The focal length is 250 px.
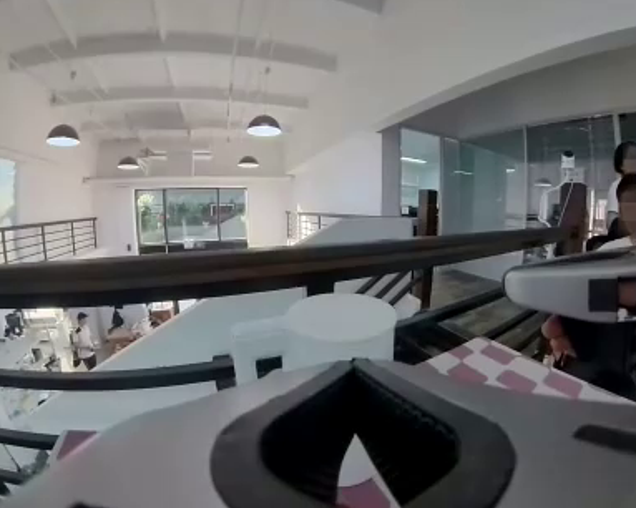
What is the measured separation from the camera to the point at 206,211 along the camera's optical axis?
6.05m

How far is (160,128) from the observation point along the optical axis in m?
4.94

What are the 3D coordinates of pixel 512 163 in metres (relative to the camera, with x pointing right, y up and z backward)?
(2.859, 1.314, -2.908)

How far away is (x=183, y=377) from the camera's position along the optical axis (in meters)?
0.44

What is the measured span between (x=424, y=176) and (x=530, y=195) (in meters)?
1.81

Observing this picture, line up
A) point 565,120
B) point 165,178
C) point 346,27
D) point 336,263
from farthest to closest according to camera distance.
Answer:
point 165,178, point 346,27, point 565,120, point 336,263

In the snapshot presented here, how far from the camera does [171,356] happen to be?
185.2 cm

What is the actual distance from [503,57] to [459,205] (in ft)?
10.02

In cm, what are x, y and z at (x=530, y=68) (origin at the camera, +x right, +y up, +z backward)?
(145.8, 128.1, -109.9)

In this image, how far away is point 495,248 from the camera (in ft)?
2.23

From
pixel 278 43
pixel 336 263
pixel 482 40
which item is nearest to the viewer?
pixel 336 263

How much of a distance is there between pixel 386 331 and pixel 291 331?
9.9 cm

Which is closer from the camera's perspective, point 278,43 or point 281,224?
point 278,43

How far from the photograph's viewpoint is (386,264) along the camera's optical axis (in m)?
0.53

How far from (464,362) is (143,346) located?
2.19 meters

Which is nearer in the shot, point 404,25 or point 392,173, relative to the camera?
point 404,25

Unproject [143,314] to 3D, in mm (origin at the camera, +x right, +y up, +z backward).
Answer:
(-4885, -1745, -6354)

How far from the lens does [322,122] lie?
13.925ft

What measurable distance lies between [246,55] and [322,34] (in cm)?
122.8

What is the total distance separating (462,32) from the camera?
55.10 inches

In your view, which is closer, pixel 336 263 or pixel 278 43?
pixel 336 263

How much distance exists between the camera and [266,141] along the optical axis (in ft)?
19.88

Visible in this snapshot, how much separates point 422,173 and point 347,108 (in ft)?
5.76
